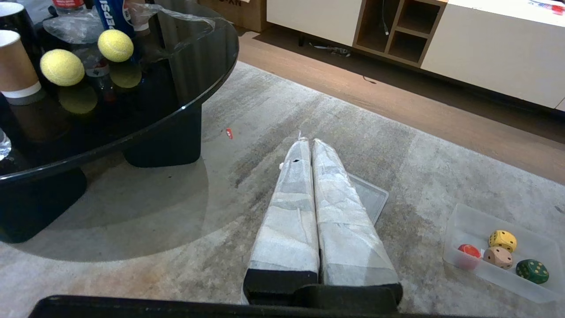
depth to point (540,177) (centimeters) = 106.7
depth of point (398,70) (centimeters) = 163.5
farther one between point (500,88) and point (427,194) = point (500,88)
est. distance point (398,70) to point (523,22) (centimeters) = 59.3
